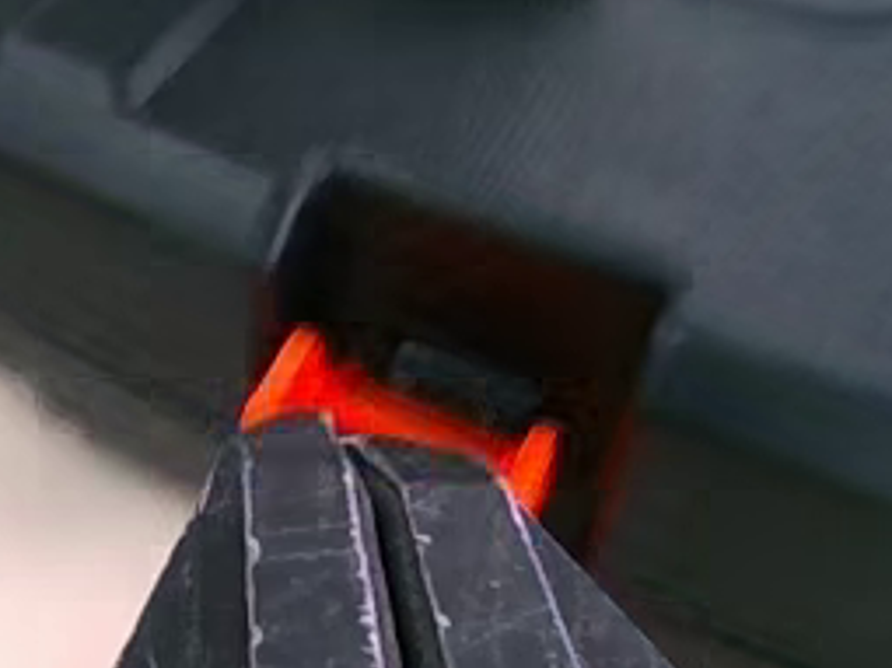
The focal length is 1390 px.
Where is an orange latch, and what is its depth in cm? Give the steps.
Location: (306, 382)
Edge pixels: (266, 375), (558, 461)
Apparent size = sqrt((558 - 266)^2 + (461 - 375)^2) = 304 px
True size: about 2.9 cm
Distance = focal length * true size / apparent size = 1390 * 2.9 / 304 = 13.3 cm
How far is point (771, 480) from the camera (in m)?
0.12
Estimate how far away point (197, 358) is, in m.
0.15
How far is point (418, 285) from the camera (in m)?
0.14
